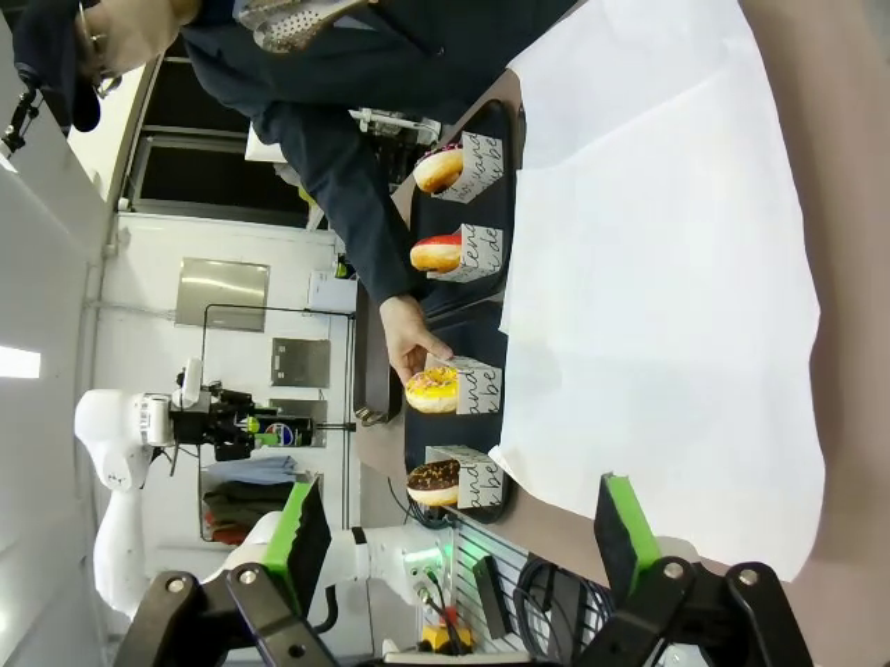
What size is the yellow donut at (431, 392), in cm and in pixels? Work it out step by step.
Real span ≈ 5.2 cm
Opposite edges: (432, 368), (432, 413)
Apparent span = 413 - 368 = 45 px
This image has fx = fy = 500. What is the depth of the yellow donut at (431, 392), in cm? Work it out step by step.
Depth = focal length * real span / apparent span = 500 * 5.2 / 45 = 57.8 cm
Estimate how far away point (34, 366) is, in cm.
209.5
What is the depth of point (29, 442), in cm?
202.6
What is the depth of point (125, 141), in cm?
301.8
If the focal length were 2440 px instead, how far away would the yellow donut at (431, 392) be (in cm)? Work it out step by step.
Depth = focal length * real span / apparent span = 2440 * 5.2 / 45 = 282.0 cm
